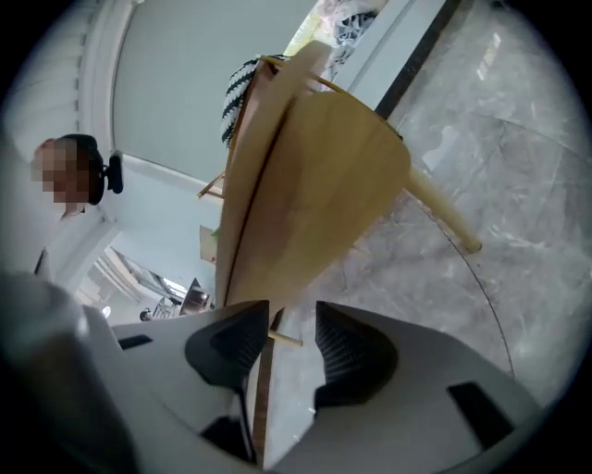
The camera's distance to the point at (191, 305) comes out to 1.54 metres.
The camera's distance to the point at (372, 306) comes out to 0.40 metres.
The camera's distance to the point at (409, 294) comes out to 0.31 metres.
